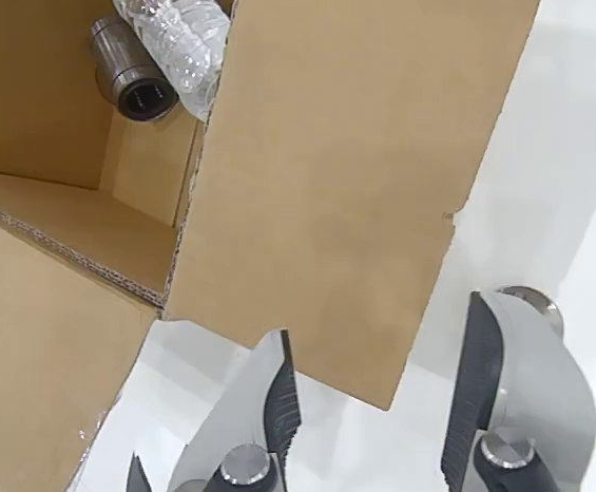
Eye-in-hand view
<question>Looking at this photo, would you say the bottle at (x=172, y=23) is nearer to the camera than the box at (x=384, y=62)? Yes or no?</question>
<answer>No</answer>
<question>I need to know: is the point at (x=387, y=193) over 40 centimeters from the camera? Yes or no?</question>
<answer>No</answer>
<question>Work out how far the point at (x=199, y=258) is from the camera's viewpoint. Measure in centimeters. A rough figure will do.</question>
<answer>25 centimeters</answer>
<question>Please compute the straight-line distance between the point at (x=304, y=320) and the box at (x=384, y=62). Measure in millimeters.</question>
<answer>110 millimeters</answer>
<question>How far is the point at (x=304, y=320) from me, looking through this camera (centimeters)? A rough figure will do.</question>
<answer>22 centimeters</answer>
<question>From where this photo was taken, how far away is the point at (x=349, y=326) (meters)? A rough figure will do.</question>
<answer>0.21 meters</answer>
